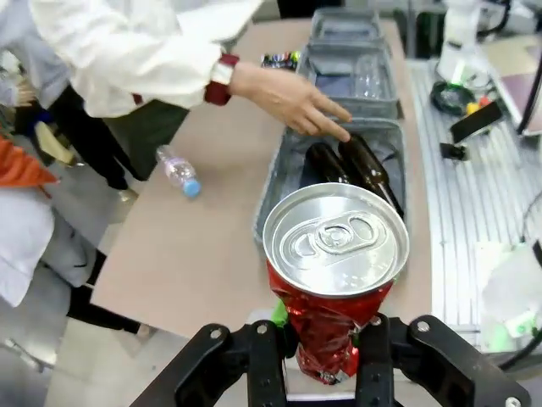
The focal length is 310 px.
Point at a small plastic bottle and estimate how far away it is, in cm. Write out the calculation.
Position in the image: (179, 171)
Endpoints: (168, 178), (189, 163)
Size in the image = sqrt((189 - 168)^2 + (178 - 163)^2) = 26 px
Real size: about 5.3 cm
Depth = focal length * real size / size in the image = 310 * 5.3 / 26 = 63.2 cm
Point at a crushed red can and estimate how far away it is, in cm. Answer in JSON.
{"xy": [335, 241], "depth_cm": 10.4}
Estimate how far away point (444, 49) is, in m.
0.842
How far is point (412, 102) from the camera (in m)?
0.672
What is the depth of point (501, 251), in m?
0.530
